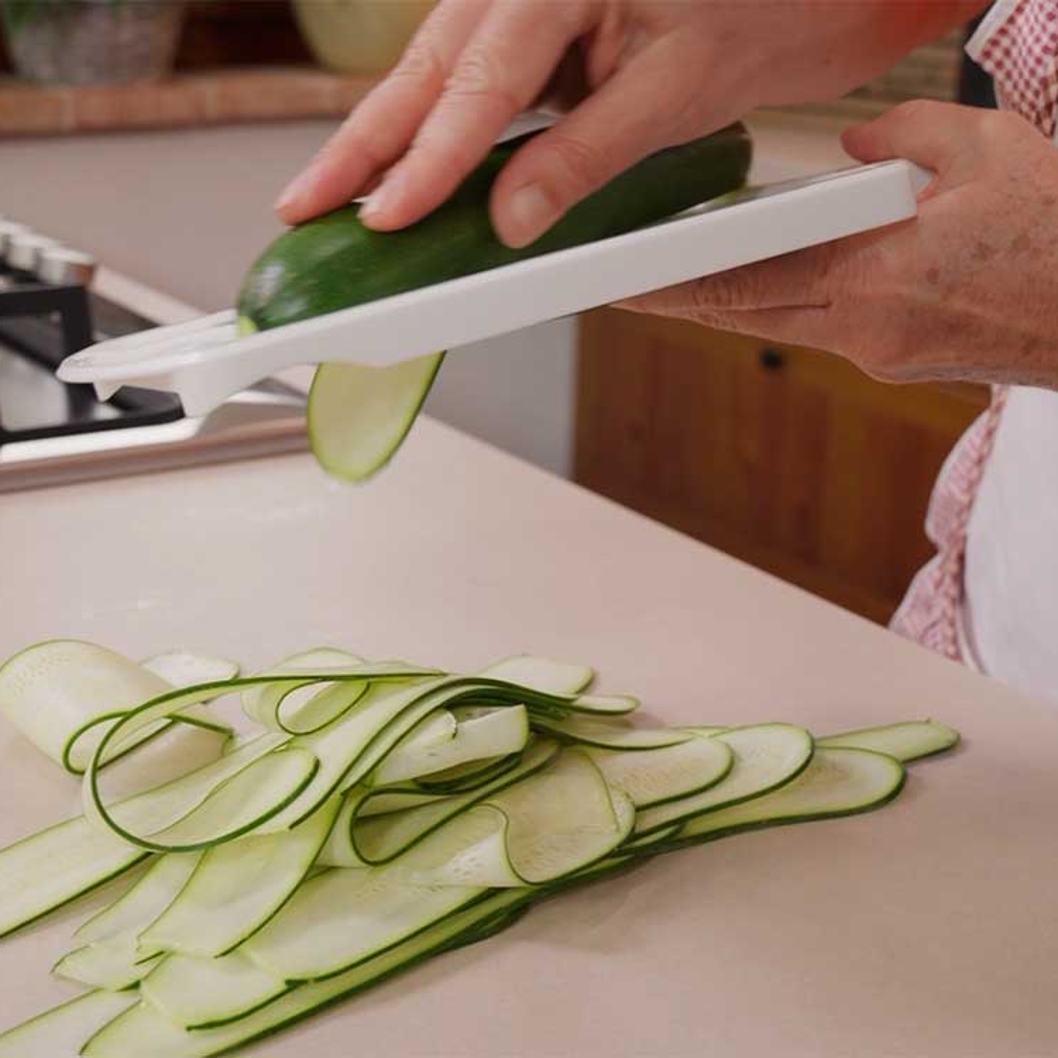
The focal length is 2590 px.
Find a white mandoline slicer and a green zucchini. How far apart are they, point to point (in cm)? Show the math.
White mandoline slicer: at (509, 288), depth ≈ 79.7 cm
Green zucchini: at (440, 256), depth ≈ 85.3 cm
Offset across the image ≈ 3.0 cm
Depth offset = 85.3 − 79.7 = 5.6 cm
Total distance = √(offset across the image² + depth offset²) = √(3.0² + 5.6²) = 6.4 cm
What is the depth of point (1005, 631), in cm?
120.1
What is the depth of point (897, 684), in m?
1.055
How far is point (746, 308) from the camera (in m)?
0.914
